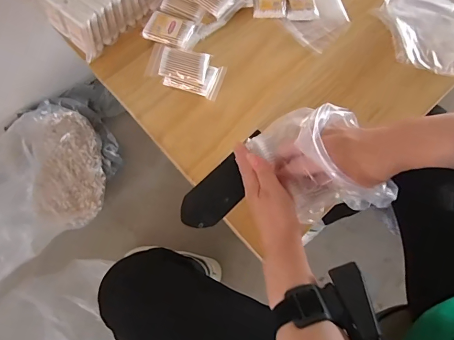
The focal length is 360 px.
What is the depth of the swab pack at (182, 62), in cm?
58.5
